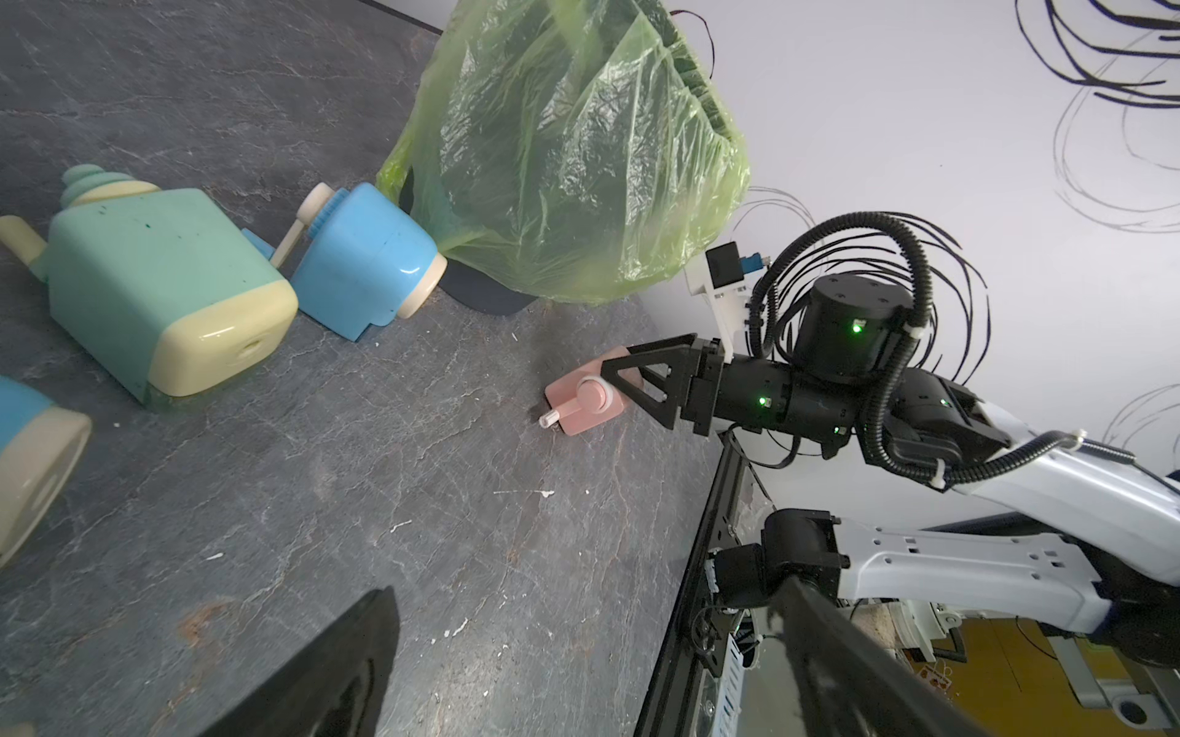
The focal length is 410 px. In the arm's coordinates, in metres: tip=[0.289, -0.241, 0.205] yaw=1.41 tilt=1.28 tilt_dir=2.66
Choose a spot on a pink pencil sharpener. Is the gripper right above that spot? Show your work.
Pink pencil sharpener: at (584, 398)
Spot straight below the gripper: (293, 665)
Error right in the picture ≈ 0.153 m
Error up in the picture ≈ 0.201 m
Picture right, in the arm's axes = (cos(yaw), sin(yaw)) = (cos(1.41), sin(1.41)) = (0.160, 0.987)
Picture up, in the arm's axes = (-sin(yaw), cos(yaw)) = (-0.987, 0.160)
Move = error right · picture right + error up · picture up = 0.153 · (0.160, 0.987) + 0.201 · (-0.987, 0.160) = (-0.174, 0.183) m
Goal = tip + move = (0.289, -0.241) + (-0.174, 0.183) = (0.115, -0.058) m
Length of the move = √((-0.174)² + 0.183²) = 0.253 m
Lined up (within 0.02 m)? 0.253 ≥ 0.02, so no
